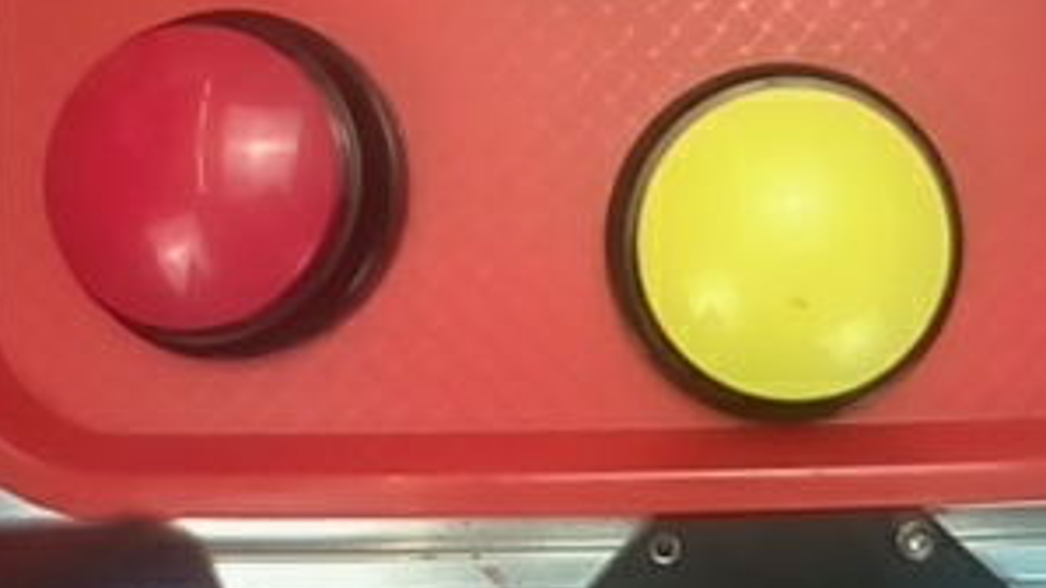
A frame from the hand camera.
Prompt: For someone facing the lens head-on, which arm, left or right, could reach the yellow button seen at <788, 239> without crossing their body?
A) left
B) right
Response: A)

Prompt: To shove the yellow button seen at <788, 239> toward the middle of the image, which side of it do you press on, left or right?
A) right
B) left
Response: A)

